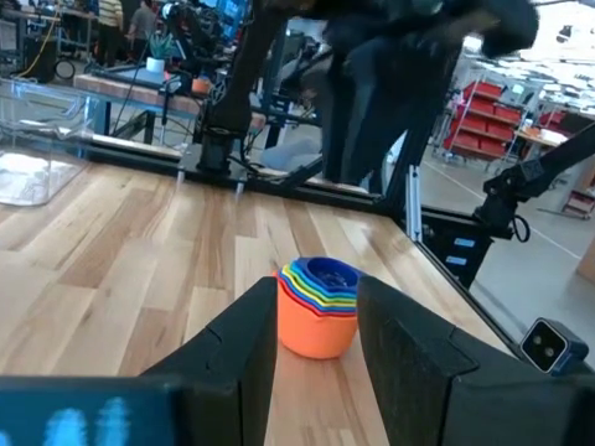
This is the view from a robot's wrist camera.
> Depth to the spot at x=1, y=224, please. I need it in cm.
43.5
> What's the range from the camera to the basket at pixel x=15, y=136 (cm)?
59.9
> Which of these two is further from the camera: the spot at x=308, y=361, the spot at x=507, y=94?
spot at x=507, y=94
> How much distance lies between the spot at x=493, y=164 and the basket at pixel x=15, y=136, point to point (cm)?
485.9
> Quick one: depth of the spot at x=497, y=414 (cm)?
4.9
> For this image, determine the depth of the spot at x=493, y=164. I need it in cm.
462.6
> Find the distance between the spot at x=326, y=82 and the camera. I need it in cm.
26.4
